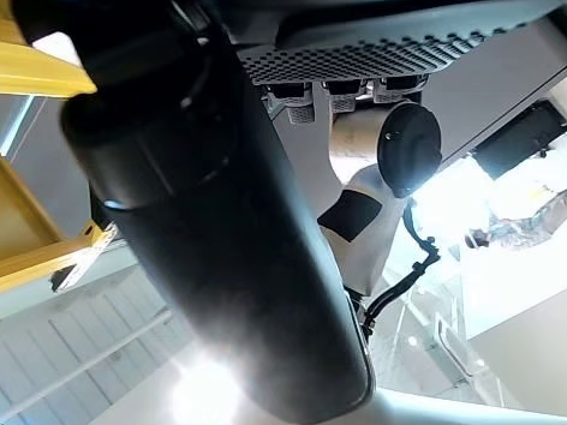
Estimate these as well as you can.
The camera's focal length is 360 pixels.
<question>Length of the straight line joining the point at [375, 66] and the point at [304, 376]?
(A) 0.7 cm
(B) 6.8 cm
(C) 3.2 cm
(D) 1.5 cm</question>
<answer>B</answer>
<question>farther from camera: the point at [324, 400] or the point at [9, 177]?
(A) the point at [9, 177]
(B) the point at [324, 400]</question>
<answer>A</answer>
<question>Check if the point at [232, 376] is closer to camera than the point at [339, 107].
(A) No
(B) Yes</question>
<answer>B</answer>
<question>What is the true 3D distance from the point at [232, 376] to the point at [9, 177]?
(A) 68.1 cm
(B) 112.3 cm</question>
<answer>A</answer>
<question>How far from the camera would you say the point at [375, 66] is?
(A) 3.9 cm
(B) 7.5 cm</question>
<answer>B</answer>
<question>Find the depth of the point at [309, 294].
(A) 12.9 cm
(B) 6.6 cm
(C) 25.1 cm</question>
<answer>B</answer>
